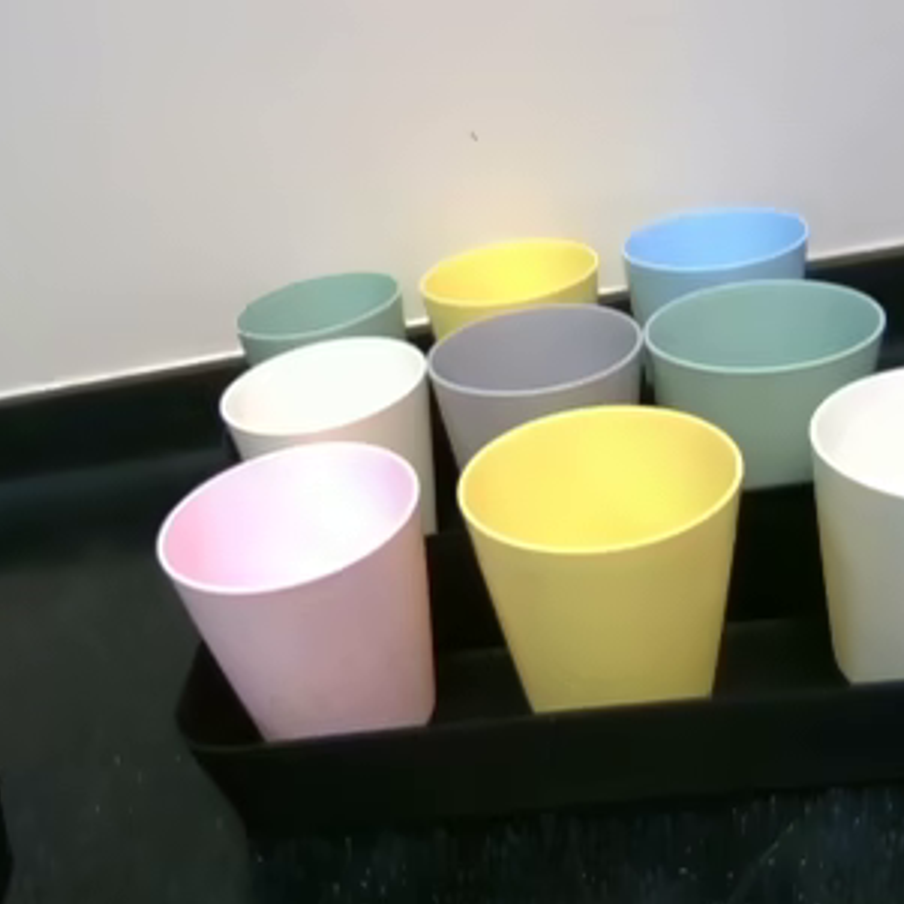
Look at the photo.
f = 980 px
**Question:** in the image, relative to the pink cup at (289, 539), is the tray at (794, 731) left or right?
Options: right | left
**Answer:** right

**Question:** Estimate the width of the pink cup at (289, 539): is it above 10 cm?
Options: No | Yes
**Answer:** No

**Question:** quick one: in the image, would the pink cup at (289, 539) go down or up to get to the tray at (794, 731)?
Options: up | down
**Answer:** down

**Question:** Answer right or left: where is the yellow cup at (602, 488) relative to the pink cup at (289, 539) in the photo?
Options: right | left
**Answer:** right

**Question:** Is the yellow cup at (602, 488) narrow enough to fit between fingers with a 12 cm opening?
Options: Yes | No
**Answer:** Yes

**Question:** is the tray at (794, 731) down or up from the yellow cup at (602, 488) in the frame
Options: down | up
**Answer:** down

